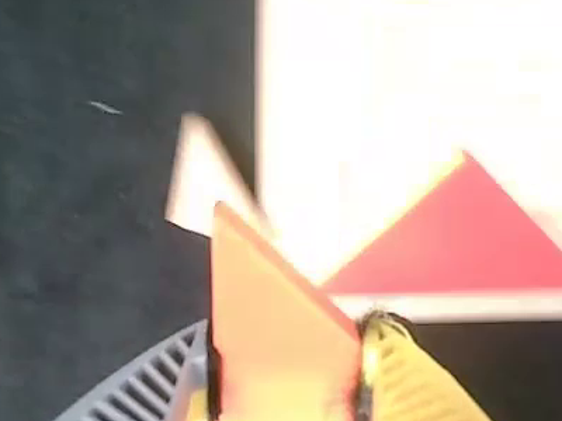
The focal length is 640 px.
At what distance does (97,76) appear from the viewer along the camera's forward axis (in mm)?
182

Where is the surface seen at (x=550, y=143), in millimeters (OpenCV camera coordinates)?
(78, -19, 192)

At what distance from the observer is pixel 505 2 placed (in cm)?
17.7

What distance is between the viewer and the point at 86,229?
0.200 meters

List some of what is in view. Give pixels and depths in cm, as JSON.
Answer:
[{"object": "tray", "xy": [285, 83], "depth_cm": 18.2}]

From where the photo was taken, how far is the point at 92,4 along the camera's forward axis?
0.175 meters

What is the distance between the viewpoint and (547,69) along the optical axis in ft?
0.603

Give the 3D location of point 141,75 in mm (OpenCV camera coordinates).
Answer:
(-40, -38, 182)

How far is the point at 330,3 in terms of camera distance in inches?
6.85

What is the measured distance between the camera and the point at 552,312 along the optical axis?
213mm

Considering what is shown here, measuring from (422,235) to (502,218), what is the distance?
0.079ft

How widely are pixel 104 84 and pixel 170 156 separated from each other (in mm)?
27

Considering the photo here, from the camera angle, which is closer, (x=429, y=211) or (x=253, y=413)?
(x=253, y=413)

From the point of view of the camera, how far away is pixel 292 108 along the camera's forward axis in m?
0.184

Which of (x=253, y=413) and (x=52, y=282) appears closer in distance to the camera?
(x=253, y=413)

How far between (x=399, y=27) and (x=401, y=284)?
0.078m

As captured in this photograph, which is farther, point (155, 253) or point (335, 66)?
point (155, 253)

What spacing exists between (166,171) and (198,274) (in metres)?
0.036
